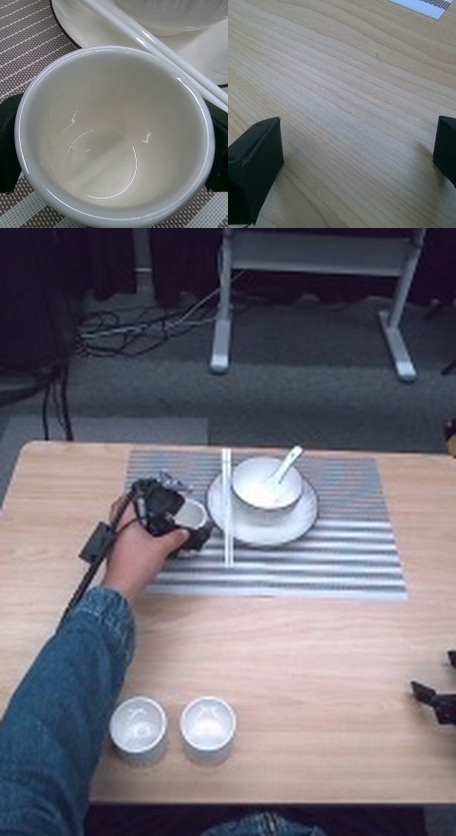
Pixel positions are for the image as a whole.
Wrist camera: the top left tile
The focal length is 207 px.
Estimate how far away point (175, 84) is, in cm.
8.6
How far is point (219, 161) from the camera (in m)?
0.076
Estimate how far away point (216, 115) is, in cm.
8.3
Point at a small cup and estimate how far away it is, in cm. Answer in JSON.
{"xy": [115, 138], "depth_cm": 11.2}
